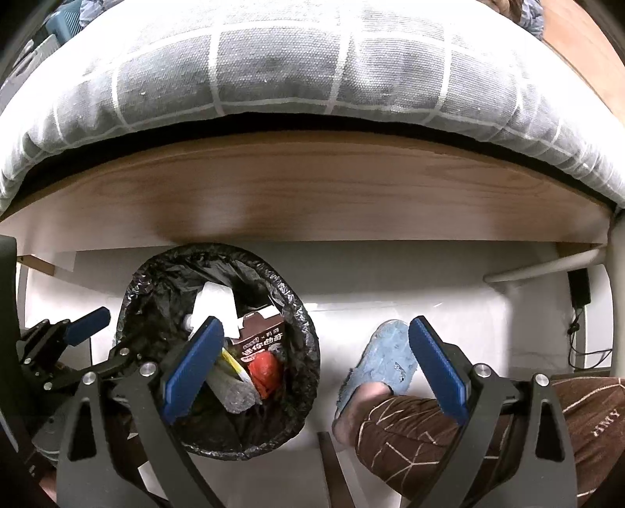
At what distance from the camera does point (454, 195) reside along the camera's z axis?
0.188 metres

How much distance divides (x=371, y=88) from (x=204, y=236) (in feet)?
0.784

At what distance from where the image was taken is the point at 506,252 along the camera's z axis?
0.581 m

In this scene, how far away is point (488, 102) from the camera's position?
0.078 metres

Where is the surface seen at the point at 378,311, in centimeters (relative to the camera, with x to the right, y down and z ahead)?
(13.4, 12.6, 51.5)

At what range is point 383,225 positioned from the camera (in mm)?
250

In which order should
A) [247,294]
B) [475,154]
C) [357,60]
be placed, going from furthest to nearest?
1. [247,294]
2. [475,154]
3. [357,60]

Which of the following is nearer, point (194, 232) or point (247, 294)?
point (194, 232)

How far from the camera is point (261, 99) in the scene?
0.272 ft

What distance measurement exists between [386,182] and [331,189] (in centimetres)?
4.2

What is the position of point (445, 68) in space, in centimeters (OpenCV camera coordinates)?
(5.5, -8.1, 7.0)

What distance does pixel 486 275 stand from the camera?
0.552 meters

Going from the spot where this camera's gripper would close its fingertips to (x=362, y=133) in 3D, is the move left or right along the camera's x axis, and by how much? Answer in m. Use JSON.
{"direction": "right", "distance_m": 0.025}

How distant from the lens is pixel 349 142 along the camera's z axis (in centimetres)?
13.2

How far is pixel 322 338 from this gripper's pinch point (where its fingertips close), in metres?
0.392

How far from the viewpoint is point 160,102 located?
2.78 inches

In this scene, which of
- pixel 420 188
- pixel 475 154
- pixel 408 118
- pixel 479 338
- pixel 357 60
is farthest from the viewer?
pixel 479 338

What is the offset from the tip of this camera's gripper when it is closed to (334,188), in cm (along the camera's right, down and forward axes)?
(1.1, -8.8, 5.1)

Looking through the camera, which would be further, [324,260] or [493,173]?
[324,260]

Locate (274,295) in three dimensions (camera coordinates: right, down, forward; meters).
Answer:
(-0.055, 0.051, 0.295)

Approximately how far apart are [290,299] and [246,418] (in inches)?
8.02

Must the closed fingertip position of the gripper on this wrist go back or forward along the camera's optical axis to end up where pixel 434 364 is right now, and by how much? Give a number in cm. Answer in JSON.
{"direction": "back", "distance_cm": 4.8}

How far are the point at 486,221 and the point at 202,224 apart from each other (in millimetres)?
326

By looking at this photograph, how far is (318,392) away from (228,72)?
54.3cm

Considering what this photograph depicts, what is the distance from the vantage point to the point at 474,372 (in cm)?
6.4

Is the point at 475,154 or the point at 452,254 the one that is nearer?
the point at 475,154

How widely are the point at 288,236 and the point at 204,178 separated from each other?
132 mm
